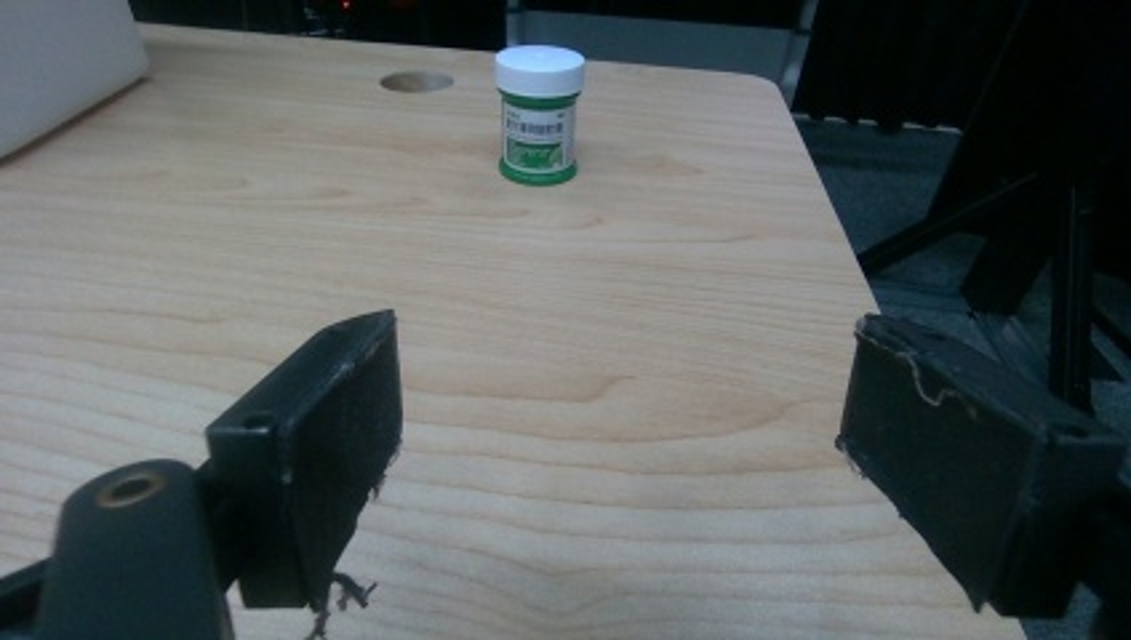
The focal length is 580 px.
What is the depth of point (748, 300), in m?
0.215
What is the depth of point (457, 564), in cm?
13.1
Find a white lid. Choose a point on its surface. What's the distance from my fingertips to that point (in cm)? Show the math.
Where the fingertips would meet: at (609, 364), depth ≈ 11.2 cm
White lid: at (540, 73), depth ≈ 24.4 cm
Ahead = object depth - fingertip depth = 24.4 - 11.2 = 13.2 cm
Right of the fingertips ≈ -1.9 cm
Down from the fingertips ≈ -11.3 cm
Straight-line distance = sqrt(ahead^2 + right^2 + down^2) = sqrt(13.2^2 + (-1.9)^2 + (-11.3)^2) = 17.5 cm
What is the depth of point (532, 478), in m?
0.150
